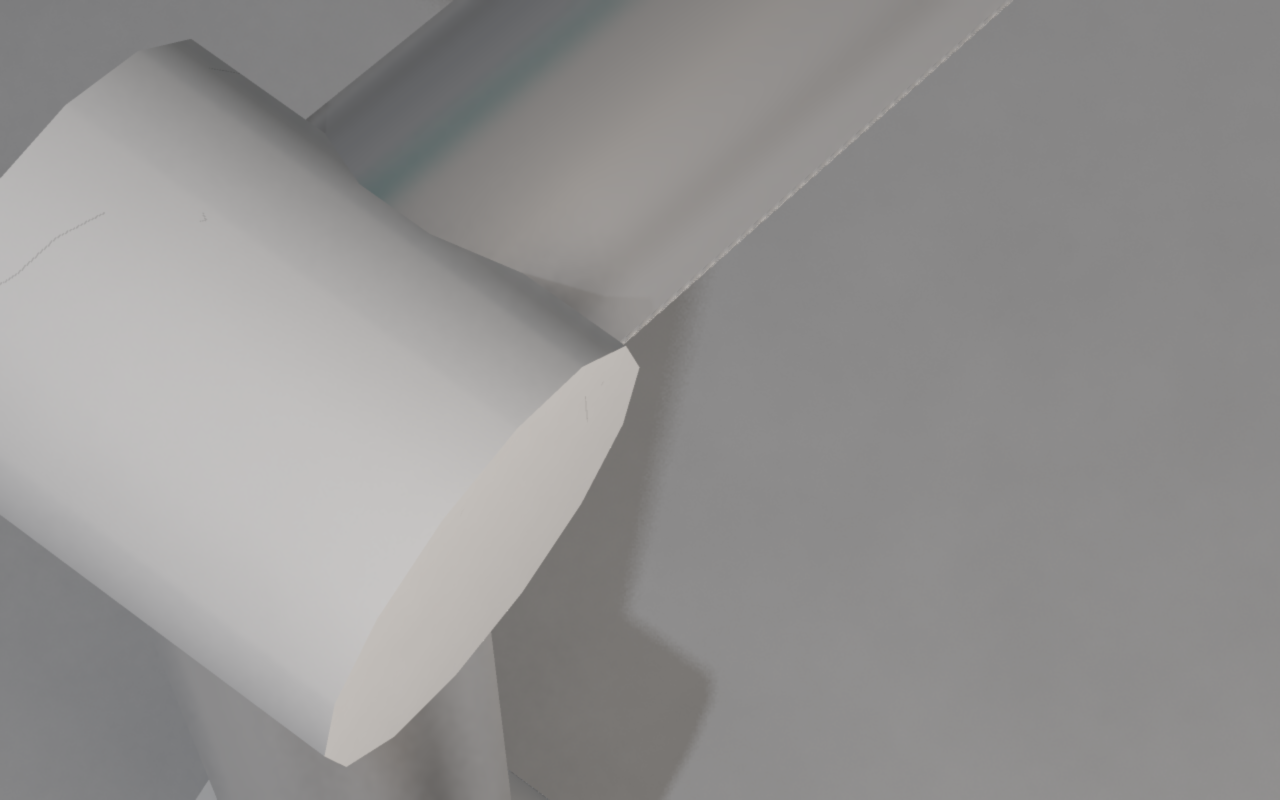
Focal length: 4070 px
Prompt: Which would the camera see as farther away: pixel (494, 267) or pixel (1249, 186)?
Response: pixel (1249, 186)

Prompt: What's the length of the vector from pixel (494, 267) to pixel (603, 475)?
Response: 0.671 metres

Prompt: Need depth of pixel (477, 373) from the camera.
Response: 0.719 metres

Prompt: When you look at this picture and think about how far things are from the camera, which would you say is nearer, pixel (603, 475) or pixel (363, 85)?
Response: pixel (363, 85)

